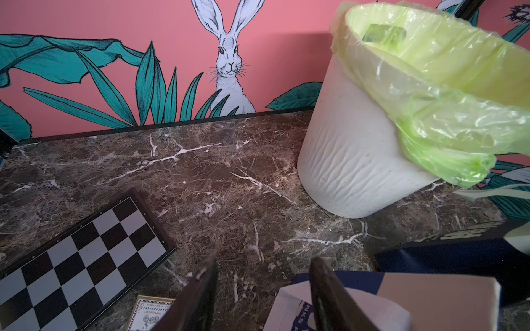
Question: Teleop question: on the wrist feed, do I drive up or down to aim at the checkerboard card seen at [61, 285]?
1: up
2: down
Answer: 2

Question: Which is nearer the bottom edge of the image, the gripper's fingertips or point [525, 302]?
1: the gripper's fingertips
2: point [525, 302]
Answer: 2

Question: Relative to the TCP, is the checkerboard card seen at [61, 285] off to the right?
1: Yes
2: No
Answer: 2

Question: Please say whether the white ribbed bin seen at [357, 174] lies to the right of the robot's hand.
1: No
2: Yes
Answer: 2

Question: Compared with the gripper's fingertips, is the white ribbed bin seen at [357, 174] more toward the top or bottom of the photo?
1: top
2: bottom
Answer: 1

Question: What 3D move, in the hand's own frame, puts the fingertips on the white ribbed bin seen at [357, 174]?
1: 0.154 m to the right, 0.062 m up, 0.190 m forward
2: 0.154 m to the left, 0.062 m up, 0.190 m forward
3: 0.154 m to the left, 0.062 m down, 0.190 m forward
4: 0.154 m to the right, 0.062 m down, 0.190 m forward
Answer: 4

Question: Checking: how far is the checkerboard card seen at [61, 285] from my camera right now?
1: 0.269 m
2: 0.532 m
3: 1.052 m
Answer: 1

